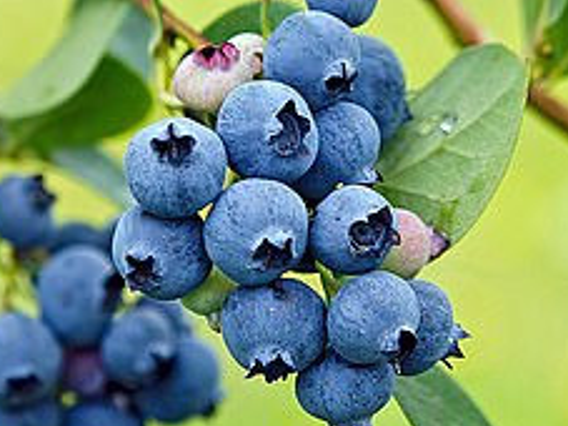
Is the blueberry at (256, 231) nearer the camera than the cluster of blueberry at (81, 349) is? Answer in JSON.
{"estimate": true}

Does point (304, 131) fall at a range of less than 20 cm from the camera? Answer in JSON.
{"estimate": false}

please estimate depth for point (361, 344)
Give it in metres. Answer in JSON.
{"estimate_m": 0.376}

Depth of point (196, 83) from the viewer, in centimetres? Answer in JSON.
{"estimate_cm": 39.2}

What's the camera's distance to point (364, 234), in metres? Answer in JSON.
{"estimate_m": 0.377}

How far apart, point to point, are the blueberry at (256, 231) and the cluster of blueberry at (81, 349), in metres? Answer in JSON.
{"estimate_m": 0.141}

